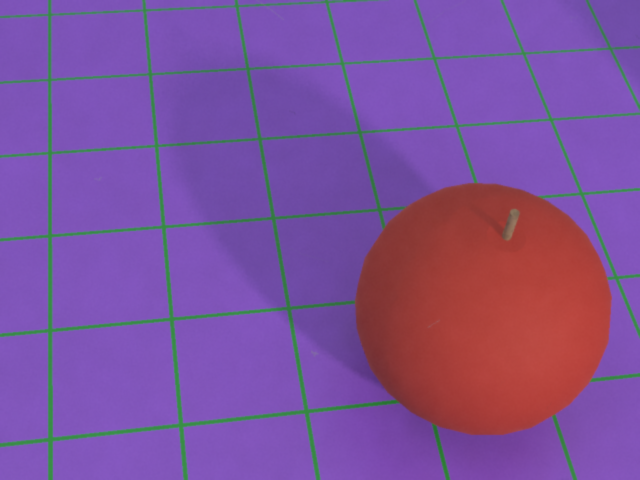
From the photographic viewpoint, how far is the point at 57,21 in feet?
1.35

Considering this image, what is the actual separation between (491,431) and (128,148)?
0.564 ft

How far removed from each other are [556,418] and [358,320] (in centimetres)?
7.5

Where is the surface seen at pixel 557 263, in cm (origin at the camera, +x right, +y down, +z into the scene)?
(6.3, 0.6, 27.1)

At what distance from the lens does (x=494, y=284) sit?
0.869ft

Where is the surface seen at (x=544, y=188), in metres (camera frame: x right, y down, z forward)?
(0.083, -0.019, 0.377)

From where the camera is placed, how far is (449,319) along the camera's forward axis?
0.27 meters

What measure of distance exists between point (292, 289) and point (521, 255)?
95 millimetres

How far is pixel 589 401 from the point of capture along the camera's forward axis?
12.68 inches

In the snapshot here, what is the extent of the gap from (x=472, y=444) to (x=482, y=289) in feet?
0.22

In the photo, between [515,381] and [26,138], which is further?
[26,138]

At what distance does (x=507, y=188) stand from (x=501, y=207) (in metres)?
0.01

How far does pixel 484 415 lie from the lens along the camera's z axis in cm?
27.5

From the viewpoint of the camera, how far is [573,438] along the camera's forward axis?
0.31 m

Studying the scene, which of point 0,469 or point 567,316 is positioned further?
point 0,469

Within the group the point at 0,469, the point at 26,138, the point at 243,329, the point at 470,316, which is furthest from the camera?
the point at 26,138

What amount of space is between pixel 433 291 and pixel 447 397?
0.03 metres

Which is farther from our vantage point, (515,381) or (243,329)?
(243,329)

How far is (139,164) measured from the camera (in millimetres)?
369

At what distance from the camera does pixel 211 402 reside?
0.31m

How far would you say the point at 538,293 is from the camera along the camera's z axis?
266 mm

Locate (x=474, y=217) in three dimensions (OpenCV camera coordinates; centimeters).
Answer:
(4.2, -0.6, 27.7)

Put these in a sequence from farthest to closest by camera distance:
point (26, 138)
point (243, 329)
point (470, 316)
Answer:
point (26, 138), point (243, 329), point (470, 316)
